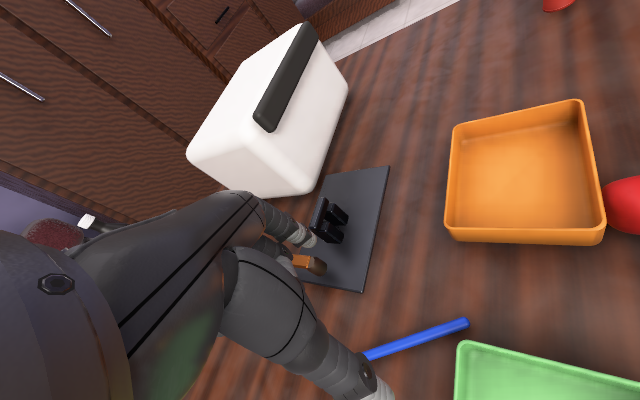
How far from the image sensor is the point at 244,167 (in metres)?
0.45

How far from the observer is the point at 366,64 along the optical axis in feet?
2.07

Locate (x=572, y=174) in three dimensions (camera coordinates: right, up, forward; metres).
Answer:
(0.252, 0.025, 0.262)

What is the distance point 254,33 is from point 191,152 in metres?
2.07

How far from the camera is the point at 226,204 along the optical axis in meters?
0.09

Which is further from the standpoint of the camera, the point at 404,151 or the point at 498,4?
the point at 498,4

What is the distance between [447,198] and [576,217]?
10.9 centimetres

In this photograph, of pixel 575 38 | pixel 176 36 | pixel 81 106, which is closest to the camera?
pixel 575 38

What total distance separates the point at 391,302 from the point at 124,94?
1.73 m

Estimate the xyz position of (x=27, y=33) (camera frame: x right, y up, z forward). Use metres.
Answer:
(-1.299, 0.739, 1.164)

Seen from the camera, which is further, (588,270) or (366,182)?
(366,182)

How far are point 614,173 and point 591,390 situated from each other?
189 millimetres

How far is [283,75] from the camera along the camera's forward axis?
411mm

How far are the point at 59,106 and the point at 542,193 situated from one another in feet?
5.80

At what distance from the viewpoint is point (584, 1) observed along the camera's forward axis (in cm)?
36.1

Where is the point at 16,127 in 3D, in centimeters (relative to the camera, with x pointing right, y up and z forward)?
(-128.2, 30.6, 110.7)

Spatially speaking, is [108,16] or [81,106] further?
[108,16]

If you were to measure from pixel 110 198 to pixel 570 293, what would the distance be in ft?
5.57

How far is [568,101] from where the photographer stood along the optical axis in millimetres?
270

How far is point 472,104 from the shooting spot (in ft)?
1.26

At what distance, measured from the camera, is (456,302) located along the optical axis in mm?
266

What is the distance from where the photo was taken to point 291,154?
0.43 m

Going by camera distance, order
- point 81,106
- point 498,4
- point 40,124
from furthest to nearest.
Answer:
point 81,106
point 40,124
point 498,4
